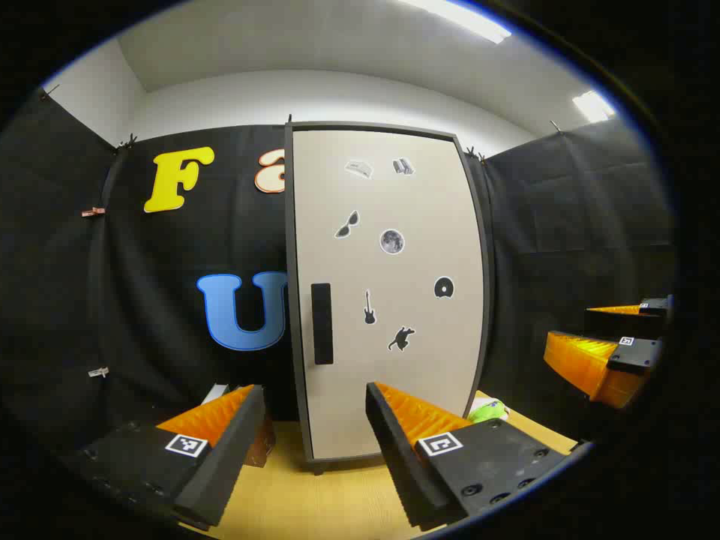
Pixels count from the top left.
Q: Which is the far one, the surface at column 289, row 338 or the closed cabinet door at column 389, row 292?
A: the surface at column 289, row 338
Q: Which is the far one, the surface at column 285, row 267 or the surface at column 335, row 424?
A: the surface at column 285, row 267
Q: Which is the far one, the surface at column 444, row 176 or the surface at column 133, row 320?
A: the surface at column 133, row 320
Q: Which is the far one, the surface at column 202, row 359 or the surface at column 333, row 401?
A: the surface at column 202, row 359
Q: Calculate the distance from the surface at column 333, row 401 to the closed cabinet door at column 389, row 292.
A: 25.9 cm
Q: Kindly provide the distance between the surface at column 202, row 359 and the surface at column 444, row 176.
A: 100.0 cm
